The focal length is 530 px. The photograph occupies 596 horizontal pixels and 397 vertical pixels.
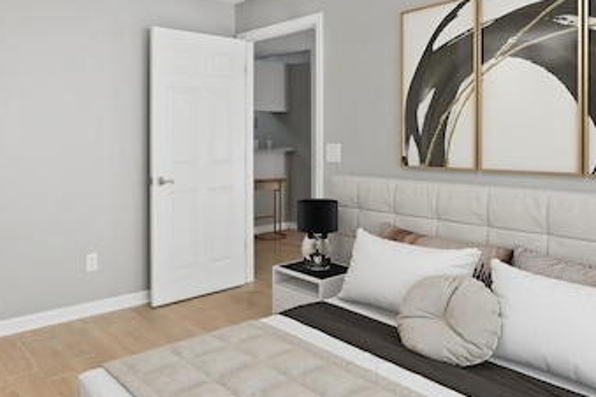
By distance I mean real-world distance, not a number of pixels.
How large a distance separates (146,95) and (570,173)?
281 centimetres

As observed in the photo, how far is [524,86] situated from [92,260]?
116 inches

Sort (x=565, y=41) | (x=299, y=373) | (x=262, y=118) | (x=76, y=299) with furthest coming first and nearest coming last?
(x=262, y=118) > (x=76, y=299) > (x=565, y=41) > (x=299, y=373)

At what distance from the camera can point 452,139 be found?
2921mm

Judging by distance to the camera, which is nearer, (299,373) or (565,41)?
(299,373)

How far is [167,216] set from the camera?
12.8 ft

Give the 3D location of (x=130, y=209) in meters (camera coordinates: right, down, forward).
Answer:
(-1.25, 0.08, 3.90)

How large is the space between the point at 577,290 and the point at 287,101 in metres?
5.66

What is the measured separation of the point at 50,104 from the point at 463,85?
2.60m

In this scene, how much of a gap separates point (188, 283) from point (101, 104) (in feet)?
4.91

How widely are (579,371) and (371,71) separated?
2.04 m

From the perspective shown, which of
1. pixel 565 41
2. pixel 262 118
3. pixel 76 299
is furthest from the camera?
pixel 262 118

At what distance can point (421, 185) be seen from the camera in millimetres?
3008

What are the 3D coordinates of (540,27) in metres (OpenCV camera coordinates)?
(1.13, -0.81, 2.53)

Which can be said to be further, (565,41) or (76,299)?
(76,299)

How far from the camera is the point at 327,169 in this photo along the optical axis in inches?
144

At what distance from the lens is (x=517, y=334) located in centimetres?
202

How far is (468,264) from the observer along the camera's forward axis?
2.42 m

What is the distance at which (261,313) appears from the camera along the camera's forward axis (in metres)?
3.90

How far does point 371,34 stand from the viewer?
10.8ft

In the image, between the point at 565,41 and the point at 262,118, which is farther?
the point at 262,118

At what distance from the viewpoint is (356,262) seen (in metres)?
2.71

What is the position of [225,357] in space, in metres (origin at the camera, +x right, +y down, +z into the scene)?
(-0.27, 0.57, 1.96)
